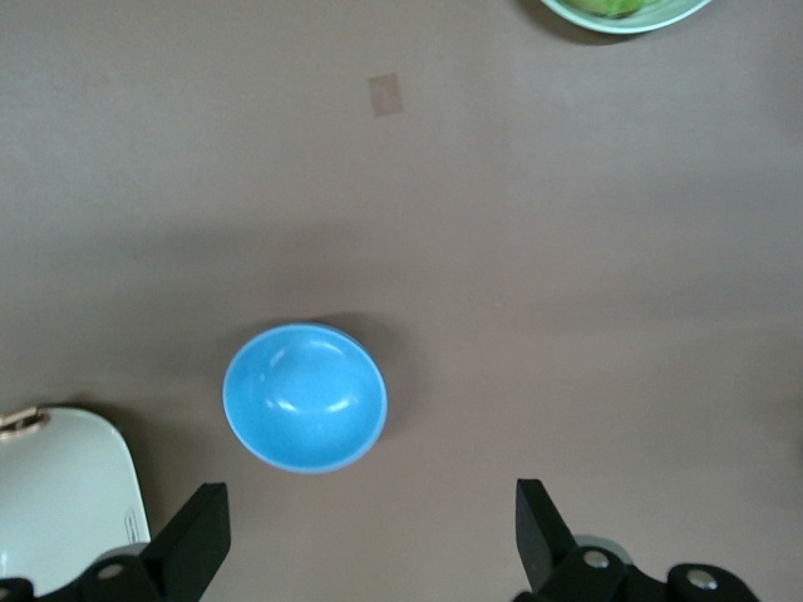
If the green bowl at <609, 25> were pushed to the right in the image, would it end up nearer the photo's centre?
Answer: no
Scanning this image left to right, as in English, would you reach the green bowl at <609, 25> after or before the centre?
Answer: after
